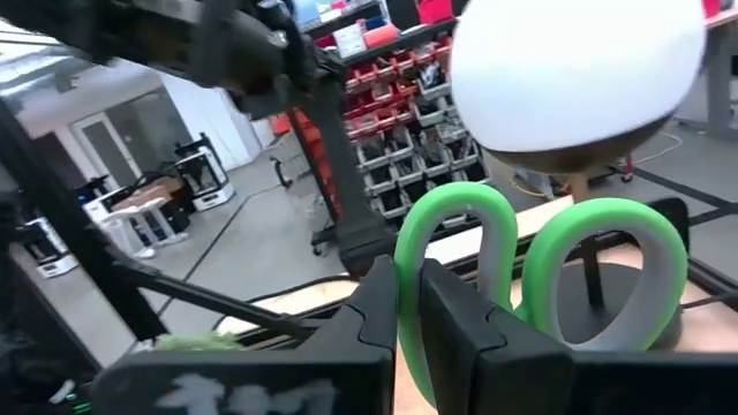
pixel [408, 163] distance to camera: 220.3 cm
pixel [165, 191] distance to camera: 458.1 cm
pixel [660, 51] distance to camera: 26.9 cm
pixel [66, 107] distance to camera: 449.6 cm
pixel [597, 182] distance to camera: 238.1 cm
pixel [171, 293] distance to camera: 53.8 cm
